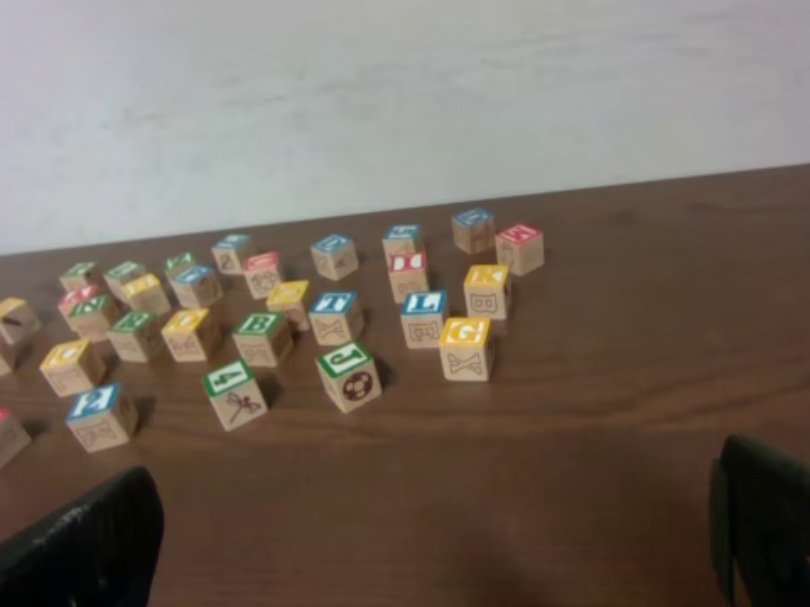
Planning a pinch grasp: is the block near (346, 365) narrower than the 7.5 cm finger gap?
yes

